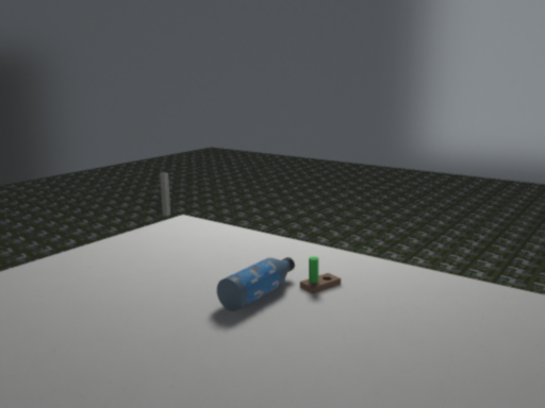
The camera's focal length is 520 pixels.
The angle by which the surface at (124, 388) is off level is 0 degrees.
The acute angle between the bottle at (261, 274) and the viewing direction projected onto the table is 37 degrees.
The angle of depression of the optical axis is 15 degrees.
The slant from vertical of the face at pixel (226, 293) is 0 degrees.
